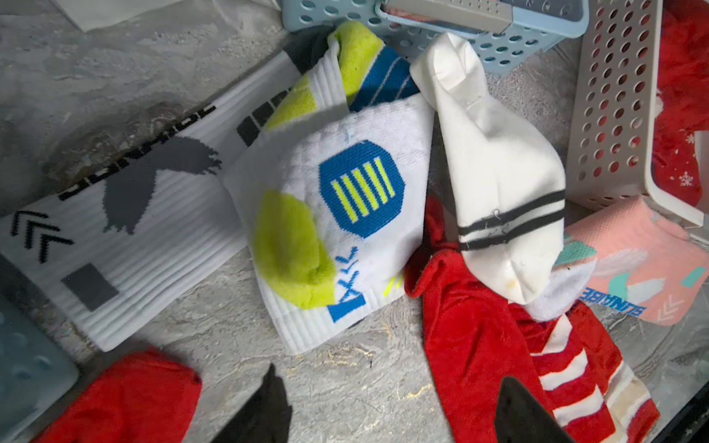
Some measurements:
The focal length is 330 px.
Q: Say the depth of the spot at pixel (576, 150). In meters, please. Leave out the unit.
A: 0.282
Q: which of the spot at pixel (323, 4) and the spot at pixel (315, 218) does the camera see from farther away
A: spot at pixel (323, 4)
Q: In the actual world, the spot at pixel (315, 218) is how far from the spot at pixel (576, 150)? In meters, please. Leave out the unit.
A: 0.256
Q: how far away is the spot at pixel (652, 54) from the camera in this shot
In meters, please. Leave out the unit.
A: 0.224
Q: Compute the depth of the spot at pixel (613, 46) in camera coordinates. In meters, please. Leave out the unit.
A: 0.266
